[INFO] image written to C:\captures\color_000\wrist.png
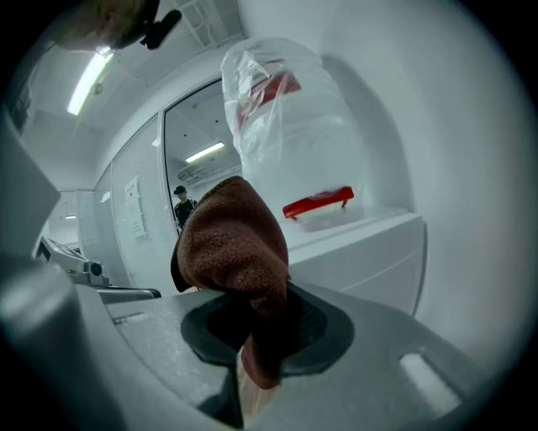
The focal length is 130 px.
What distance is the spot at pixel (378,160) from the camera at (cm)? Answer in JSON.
{"value_cm": 18.3}
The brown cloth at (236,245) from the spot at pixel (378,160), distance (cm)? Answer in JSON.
{"value_cm": 27.5}
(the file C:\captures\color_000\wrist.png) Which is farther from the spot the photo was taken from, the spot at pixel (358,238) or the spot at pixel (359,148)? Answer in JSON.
{"value": "spot at pixel (359,148)"}
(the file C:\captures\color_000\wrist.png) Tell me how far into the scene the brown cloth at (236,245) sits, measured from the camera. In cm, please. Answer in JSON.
{"value_cm": 7.6}
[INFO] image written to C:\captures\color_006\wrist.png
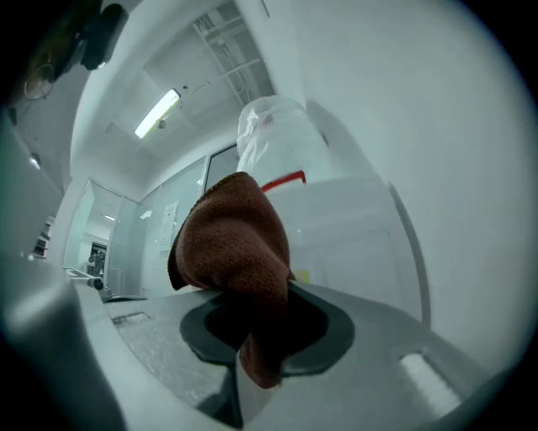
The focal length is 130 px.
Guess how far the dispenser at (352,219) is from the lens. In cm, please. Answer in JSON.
{"value_cm": 11.5}
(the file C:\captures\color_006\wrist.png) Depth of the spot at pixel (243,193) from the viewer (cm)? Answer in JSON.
{"value_cm": 9.0}
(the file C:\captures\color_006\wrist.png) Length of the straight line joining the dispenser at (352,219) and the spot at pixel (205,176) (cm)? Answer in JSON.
{"value_cm": 171.4}
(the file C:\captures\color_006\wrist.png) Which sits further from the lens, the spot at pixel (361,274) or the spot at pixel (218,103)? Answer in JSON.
{"value": "spot at pixel (218,103)"}
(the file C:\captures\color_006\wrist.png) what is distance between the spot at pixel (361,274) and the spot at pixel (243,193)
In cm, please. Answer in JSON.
{"value_cm": 12.3}
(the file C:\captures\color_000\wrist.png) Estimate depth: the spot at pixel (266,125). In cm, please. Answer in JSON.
{"value_cm": 16.4}
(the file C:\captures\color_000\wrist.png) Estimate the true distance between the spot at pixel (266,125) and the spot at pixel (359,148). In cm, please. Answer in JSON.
{"value_cm": 15.5}
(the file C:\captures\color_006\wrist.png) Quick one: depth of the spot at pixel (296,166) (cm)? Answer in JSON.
{"value_cm": 20.5}
